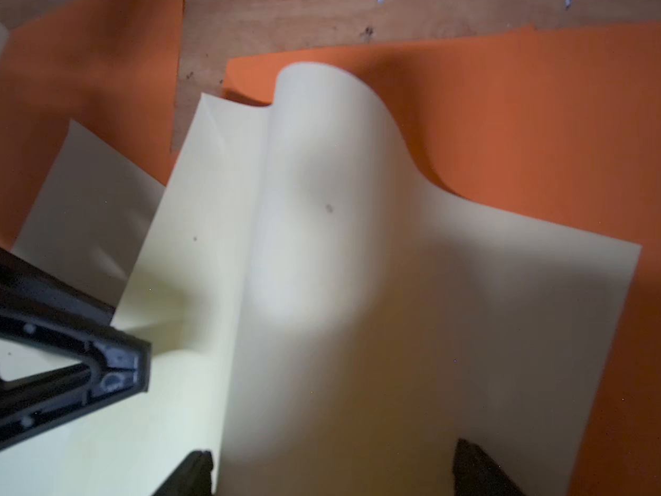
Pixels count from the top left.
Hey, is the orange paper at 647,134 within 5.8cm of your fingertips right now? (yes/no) no
